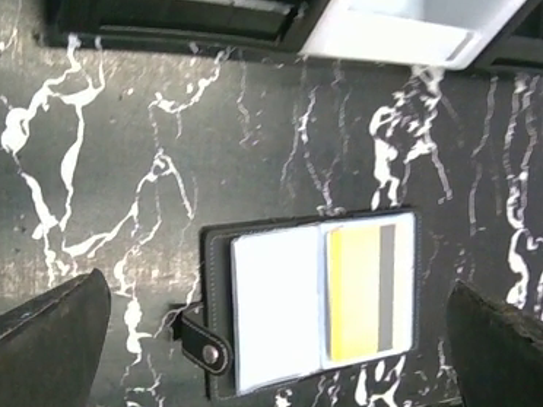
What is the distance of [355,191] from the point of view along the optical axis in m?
0.366

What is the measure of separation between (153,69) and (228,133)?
2.08 inches

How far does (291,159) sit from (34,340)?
24.7cm

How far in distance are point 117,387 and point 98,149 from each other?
0.128m

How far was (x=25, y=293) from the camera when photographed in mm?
280

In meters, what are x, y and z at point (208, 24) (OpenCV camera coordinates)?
(-0.030, -0.084, 0.271)

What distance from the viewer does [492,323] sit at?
0.114m

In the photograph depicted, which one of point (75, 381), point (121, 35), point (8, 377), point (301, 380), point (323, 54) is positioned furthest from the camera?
point (301, 380)

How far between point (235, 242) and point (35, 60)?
0.443 feet

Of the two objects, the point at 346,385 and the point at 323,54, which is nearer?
the point at 323,54

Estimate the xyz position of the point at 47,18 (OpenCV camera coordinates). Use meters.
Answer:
(-0.104, -0.086, 0.269)

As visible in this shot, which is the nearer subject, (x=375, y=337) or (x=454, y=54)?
(x=454, y=54)

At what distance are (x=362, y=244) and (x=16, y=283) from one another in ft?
0.656

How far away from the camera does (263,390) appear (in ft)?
1.129

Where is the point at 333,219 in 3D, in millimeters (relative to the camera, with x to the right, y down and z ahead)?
(39, 10, 357)

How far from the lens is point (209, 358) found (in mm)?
292

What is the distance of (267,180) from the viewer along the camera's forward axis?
1.101 ft

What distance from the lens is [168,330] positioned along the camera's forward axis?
0.318 metres

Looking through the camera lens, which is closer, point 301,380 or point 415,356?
point 301,380

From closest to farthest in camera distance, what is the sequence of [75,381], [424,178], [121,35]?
[75,381] → [121,35] → [424,178]

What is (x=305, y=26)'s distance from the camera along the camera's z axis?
0.937ft

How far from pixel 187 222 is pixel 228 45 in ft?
0.316

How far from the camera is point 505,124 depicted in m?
0.425
